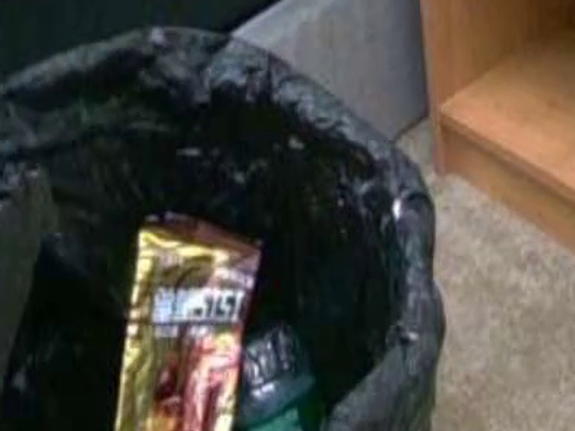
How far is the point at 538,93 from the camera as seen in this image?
0.770 m

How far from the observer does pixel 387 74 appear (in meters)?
0.840

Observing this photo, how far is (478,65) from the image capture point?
31.75 inches

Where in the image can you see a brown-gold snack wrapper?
[180,386]

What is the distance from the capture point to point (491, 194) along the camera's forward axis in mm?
781

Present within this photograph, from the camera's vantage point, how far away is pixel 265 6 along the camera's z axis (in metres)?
0.743

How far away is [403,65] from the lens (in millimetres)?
853

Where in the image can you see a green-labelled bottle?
(275, 395)

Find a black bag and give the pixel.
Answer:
[194, 99]

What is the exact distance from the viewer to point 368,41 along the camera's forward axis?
806 mm

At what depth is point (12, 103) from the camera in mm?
391
